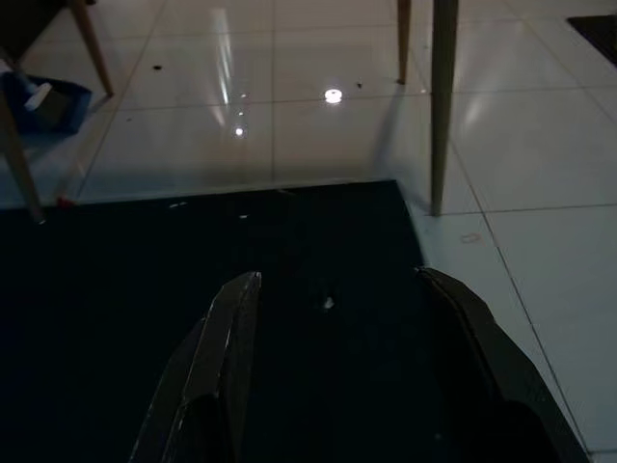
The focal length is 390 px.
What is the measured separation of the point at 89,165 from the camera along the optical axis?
4.070 feet

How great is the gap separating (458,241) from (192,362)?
39.83 inches

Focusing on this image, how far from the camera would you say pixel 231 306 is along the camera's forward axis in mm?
87

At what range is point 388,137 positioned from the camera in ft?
4.194

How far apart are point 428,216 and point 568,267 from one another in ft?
1.141

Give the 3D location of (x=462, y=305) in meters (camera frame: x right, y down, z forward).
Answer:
(0.034, 0.017, 0.086)

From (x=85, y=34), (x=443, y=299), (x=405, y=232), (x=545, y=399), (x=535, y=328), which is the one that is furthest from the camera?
(x=85, y=34)

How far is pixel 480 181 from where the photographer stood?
1.135 m

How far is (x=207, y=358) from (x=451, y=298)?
54 mm

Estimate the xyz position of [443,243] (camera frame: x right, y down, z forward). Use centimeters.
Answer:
(34.6, 4.4, 99.9)

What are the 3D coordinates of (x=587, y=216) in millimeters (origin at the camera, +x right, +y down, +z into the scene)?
(745, -25, 1041)

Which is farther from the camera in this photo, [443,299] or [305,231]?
[305,231]

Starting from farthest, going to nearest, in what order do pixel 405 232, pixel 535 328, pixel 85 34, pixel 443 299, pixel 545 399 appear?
1. pixel 85 34
2. pixel 405 232
3. pixel 535 328
4. pixel 443 299
5. pixel 545 399

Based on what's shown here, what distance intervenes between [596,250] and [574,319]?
22.5 centimetres

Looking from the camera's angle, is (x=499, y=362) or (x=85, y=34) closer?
(x=499, y=362)

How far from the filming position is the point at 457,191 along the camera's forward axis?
1.115 m

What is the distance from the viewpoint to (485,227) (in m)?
1.027

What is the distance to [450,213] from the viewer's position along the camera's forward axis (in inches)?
41.81

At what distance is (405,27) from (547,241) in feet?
2.598

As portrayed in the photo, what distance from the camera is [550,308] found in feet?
2.886

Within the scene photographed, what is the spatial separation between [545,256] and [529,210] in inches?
5.88

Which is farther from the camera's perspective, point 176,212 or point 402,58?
point 402,58

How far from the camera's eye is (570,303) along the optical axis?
887mm
